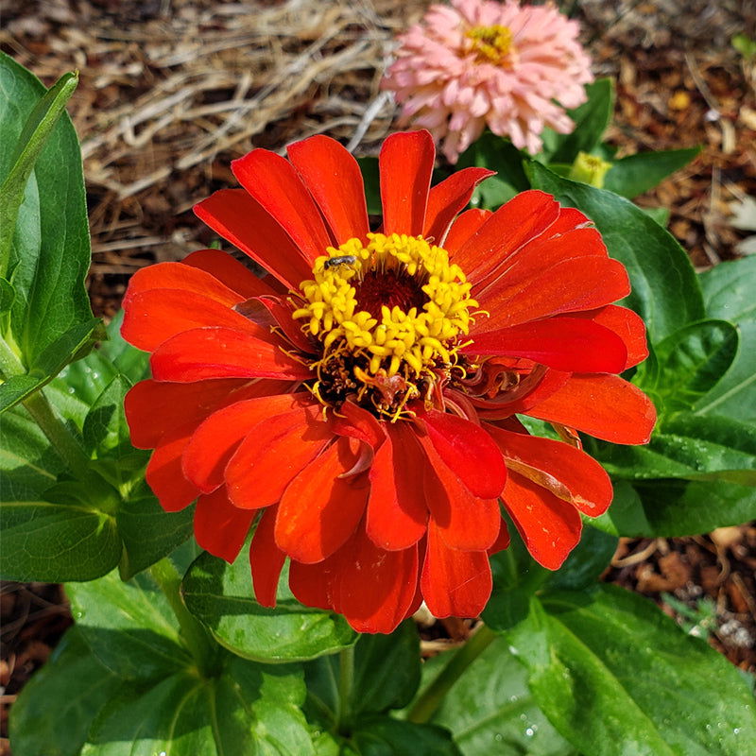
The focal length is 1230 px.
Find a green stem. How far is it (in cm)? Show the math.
Location: (185, 618)
Edges: (158, 561), (214, 676)
Apparent span = sqrt((214 - 158)^2 + (676 - 561)^2) = 128 px
Physical span ≈ 2.6 cm
Depth = focal length * physical span / apparent span = 1230 * 2.6 / 128 = 25.0 cm
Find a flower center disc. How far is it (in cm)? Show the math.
Location: (386, 320)
Edges: (357, 402), (414, 237)
Apparent span = sqrt((414 - 357)^2 + (402 - 237)^2) = 175 px
Physical span ≈ 2.9 cm
Depth = focal length * physical span / apparent span = 1230 * 2.9 / 175 = 20.4 cm
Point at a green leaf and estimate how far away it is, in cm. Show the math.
Location: (637, 253)
Edges: (537, 163), (695, 319)
Apparent span = sqrt((695 - 537)^2 + (319 - 163)^2) = 222 px
Physical span ≈ 4.5 cm
Depth = focal length * physical span / apparent span = 1230 * 4.5 / 222 = 24.9 cm
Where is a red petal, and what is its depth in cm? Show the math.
Location: (222, 356)
Edges: (152, 354), (309, 371)
Apparent span = sqrt((309 - 152)^2 + (371 - 354)^2) = 158 px
Physical span ≈ 2.4 cm
Depth = focal length * physical span / apparent span = 1230 * 2.4 / 158 = 18.7 cm
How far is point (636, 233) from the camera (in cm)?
24.8
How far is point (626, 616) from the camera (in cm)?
26.2
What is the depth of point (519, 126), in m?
0.320
